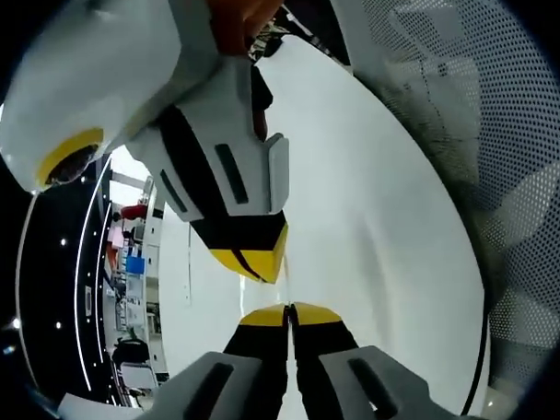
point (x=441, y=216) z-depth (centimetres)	12.3
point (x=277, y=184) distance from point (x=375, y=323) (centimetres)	15.8
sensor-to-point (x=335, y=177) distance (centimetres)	21.9
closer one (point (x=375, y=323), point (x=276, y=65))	point (x=375, y=323)
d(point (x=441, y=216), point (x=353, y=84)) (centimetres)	22.0
